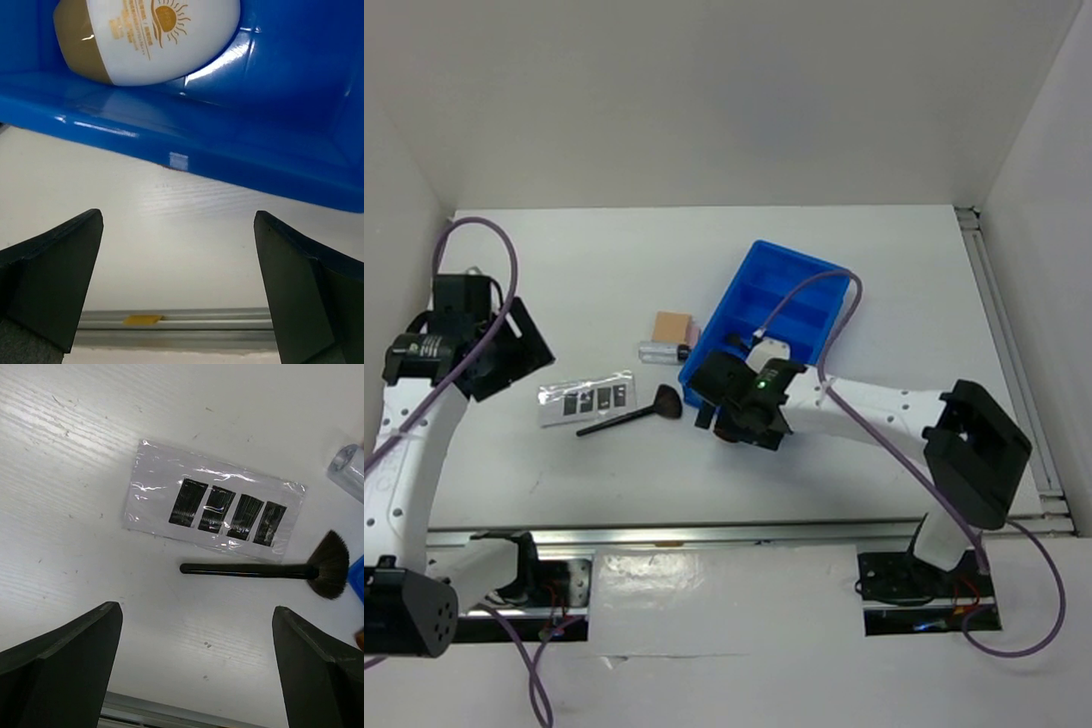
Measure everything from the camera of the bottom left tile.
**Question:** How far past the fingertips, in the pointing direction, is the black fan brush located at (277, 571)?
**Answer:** It's 0.145 metres.

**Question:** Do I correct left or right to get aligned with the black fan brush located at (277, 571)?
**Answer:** Right, I think.

